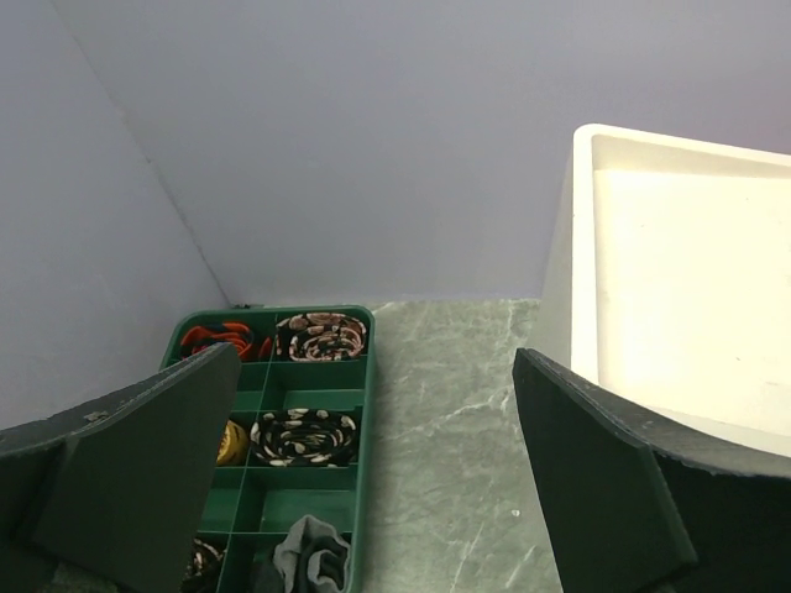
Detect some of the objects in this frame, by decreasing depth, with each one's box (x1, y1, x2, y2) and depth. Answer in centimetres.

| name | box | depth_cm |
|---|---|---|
| black patterned rolled belt | [276, 313, 367, 362] | 57.6 |
| black patterned rolled belt | [250, 409, 358, 467] | 51.0 |
| green compartment tray | [163, 306, 376, 593] | 47.6 |
| gray cloth | [272, 515, 350, 593] | 40.2 |
| white plastic bin | [530, 125, 791, 456] | 33.0 |

